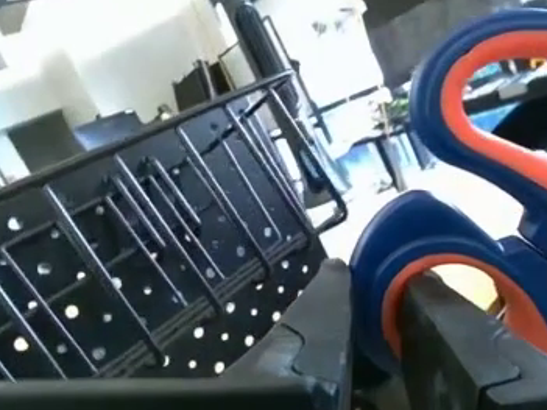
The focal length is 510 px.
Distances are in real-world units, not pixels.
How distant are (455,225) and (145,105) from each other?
3.932 meters

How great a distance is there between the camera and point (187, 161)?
329mm

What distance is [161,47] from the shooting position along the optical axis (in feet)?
12.804

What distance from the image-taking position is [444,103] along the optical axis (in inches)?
4.06

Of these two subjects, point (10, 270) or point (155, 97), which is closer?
point (10, 270)

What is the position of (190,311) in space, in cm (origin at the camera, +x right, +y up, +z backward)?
(-4.8, -6.3, -30.8)

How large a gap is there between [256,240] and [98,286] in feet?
0.345

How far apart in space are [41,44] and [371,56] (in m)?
2.314

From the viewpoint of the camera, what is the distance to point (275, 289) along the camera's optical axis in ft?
1.134

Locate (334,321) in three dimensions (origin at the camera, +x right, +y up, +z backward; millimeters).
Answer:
(9, -18, -76)

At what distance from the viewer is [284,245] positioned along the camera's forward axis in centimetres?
35.5

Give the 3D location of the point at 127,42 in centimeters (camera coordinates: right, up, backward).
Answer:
(-106.0, 118.6, -380.4)

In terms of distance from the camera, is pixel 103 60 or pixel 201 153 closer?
pixel 201 153

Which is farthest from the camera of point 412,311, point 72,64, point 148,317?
point 72,64

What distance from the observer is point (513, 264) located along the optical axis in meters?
0.104

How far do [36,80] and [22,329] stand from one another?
12.291 ft

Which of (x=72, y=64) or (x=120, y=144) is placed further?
(x=72, y=64)

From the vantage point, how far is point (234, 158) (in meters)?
0.346

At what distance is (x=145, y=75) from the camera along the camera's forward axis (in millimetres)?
3849

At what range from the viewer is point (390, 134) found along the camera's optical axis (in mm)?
2719

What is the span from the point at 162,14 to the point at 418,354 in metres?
4.184

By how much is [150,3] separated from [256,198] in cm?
393.9

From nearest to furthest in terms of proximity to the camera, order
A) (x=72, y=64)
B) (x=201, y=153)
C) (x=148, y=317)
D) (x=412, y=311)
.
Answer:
(x=412, y=311), (x=148, y=317), (x=201, y=153), (x=72, y=64)
